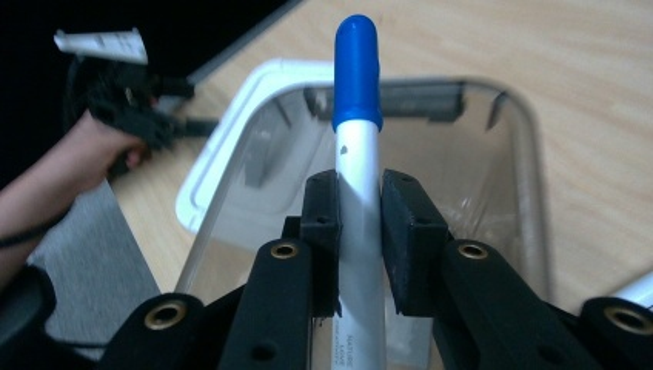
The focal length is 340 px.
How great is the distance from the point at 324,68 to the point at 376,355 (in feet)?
1.228

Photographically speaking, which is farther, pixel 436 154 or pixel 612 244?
pixel 436 154

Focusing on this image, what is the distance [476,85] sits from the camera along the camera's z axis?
18.3 centimetres

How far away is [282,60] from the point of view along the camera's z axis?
0.438m

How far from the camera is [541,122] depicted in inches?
11.82

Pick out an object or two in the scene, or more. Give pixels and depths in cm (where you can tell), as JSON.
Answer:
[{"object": "blue cap", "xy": [358, 87], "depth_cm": 12.4}, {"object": "clear plastic box", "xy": [525, 176]}]

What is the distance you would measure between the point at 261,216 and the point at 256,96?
0.170 metres

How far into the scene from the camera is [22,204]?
352 millimetres

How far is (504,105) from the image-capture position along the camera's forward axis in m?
0.173

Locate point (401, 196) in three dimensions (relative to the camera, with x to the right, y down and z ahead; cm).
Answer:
(1.9, 0.3, 8.6)

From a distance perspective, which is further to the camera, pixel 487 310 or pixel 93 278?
pixel 93 278

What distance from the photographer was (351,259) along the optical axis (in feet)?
0.303

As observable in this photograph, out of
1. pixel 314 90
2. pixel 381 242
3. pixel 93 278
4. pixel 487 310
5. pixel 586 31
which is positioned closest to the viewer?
pixel 487 310

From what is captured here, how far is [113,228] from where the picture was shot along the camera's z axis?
1.261 meters

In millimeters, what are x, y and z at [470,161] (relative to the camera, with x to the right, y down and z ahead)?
(130, -21, 300)

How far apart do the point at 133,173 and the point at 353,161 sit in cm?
40.6

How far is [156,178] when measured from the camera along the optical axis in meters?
0.407
